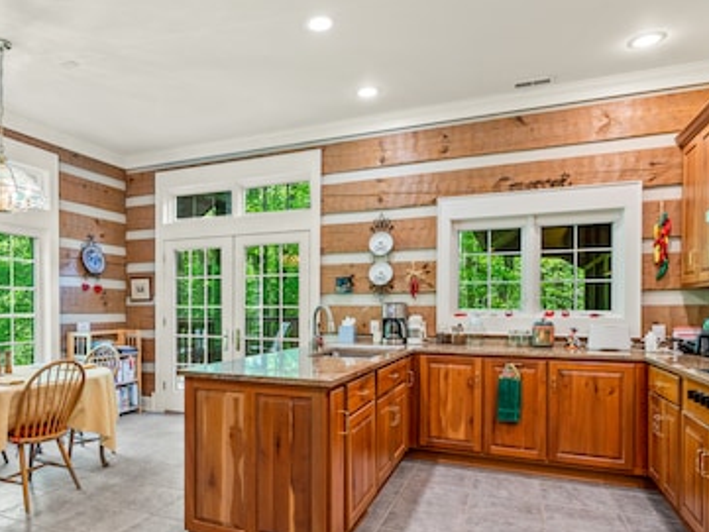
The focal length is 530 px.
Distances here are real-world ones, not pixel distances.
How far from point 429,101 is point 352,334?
2.16 metres

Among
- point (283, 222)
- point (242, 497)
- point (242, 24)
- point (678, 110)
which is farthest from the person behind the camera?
point (283, 222)

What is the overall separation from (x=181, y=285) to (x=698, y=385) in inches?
185

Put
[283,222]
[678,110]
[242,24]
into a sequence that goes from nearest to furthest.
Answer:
[242,24], [678,110], [283,222]

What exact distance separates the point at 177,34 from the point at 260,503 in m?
3.01

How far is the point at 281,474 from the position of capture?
7.66 feet

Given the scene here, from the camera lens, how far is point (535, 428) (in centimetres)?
401

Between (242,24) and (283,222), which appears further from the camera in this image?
(283,222)

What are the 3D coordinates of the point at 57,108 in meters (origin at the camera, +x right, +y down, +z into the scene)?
(-2.73, -1.45, 4.59)

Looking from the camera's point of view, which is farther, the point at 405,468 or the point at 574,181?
the point at 574,181

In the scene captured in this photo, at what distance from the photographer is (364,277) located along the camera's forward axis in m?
5.15

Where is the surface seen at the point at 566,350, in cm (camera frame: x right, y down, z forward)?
(154, 65, 424)

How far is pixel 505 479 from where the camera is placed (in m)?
3.90

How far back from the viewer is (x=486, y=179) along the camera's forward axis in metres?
4.92

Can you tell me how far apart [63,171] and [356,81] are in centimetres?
316

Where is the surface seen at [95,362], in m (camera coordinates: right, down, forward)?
(-2.48, 0.92, 4.63)

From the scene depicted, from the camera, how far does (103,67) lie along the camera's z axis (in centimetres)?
388

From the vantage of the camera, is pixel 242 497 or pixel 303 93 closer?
pixel 242 497

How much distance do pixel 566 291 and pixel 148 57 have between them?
3788mm

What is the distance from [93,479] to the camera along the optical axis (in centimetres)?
337

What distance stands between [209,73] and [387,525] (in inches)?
136

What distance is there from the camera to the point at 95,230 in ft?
18.3

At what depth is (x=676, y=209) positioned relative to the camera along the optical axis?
15.0 ft
